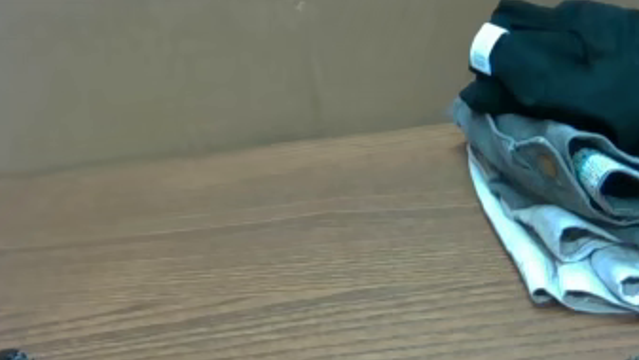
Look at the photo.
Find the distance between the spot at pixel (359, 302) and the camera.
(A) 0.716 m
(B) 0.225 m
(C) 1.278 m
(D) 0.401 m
D

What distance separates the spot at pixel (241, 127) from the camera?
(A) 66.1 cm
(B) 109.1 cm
A

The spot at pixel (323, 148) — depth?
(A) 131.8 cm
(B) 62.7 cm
B

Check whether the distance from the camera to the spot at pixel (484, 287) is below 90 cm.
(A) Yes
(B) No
A

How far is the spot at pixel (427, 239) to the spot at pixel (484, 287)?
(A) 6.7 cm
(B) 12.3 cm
A

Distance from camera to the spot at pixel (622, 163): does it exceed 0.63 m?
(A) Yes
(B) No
B

